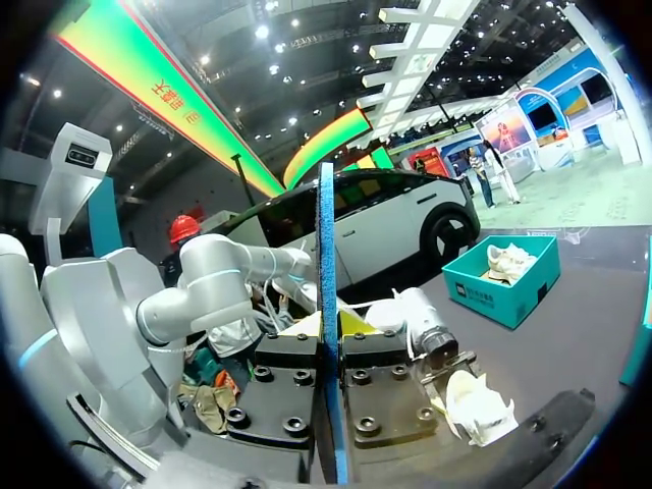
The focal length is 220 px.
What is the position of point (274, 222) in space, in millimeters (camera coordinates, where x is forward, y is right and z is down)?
(2790, -745, -159)

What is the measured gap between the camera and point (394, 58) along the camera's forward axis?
191.51 inches

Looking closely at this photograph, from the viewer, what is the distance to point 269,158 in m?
7.182

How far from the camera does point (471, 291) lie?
22.50 inches

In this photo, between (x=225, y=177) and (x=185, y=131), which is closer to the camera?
(x=185, y=131)

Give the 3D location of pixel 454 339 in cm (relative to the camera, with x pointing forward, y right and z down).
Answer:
(35.4, 25.6, 21.7)

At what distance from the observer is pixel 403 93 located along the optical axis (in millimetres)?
6214

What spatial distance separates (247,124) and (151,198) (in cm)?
446.8

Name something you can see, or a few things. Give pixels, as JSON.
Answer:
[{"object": "insole", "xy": [326, 307]}]

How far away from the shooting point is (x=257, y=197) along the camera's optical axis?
676.2 cm

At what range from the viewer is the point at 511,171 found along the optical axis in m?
4.324

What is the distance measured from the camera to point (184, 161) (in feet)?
18.112

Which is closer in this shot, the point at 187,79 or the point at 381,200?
the point at 381,200

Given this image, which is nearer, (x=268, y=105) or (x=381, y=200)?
(x=381, y=200)

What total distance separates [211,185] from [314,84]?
14.774 feet

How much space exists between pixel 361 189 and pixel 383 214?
1.476 feet

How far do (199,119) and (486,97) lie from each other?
35.120 feet

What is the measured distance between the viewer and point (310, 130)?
7011 mm
